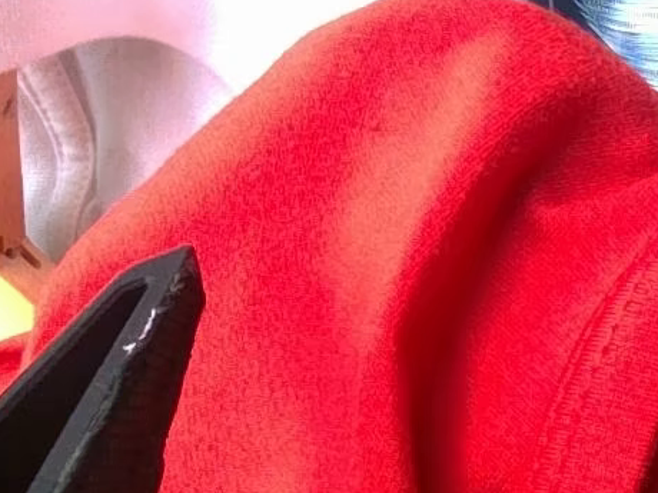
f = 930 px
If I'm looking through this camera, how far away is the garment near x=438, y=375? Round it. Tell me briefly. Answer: About 5 in from the camera.
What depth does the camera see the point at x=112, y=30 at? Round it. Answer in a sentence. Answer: It's about 7 in away.
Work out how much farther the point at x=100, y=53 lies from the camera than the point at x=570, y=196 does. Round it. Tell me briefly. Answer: Approximately 3 in.
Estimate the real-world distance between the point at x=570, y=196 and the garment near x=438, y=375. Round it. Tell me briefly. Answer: roughly 1 in
